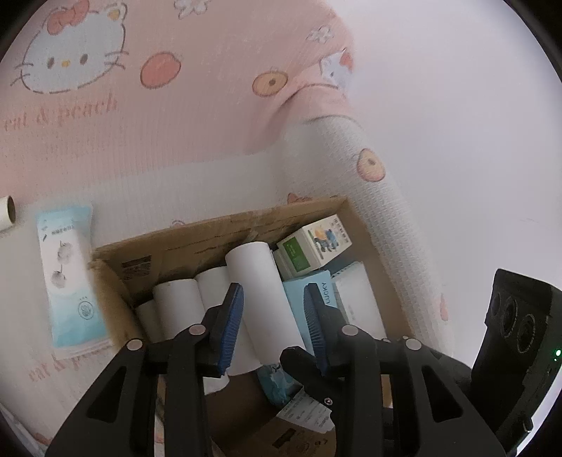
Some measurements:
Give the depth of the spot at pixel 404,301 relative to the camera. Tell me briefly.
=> Along the camera's viewing axis, the spot at pixel 404,301 is 26.2 cm out.
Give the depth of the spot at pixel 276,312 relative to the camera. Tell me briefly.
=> Along the camera's viewing axis, the spot at pixel 276,312 is 16.8 cm out.
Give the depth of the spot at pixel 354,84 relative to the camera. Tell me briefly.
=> Along the camera's viewing axis, the spot at pixel 354,84 is 36.0 cm out.
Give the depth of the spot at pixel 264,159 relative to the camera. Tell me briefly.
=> Along the camera's viewing axis, the spot at pixel 264,159 is 39.7 cm out.
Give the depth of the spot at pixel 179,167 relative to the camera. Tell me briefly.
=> Along the camera's viewing axis, the spot at pixel 179,167 is 35.9 cm out.
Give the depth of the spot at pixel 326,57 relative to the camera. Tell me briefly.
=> Along the camera's viewing axis, the spot at pixel 326,57 is 31.2 cm out.
